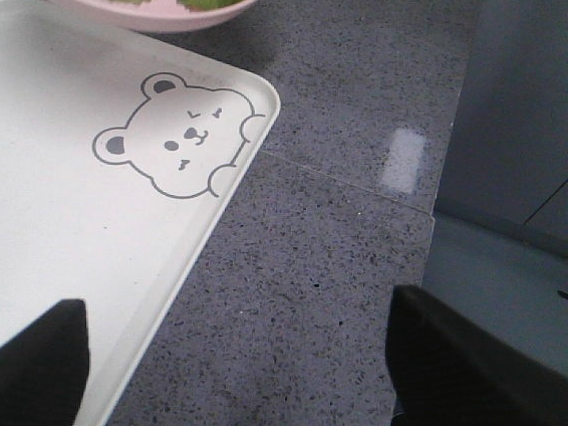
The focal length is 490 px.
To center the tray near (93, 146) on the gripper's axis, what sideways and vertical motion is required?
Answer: Go 9.6 centimetres left and 2.2 centimetres down.
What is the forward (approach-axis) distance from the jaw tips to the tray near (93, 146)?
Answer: Looks like 24.2 centimetres.
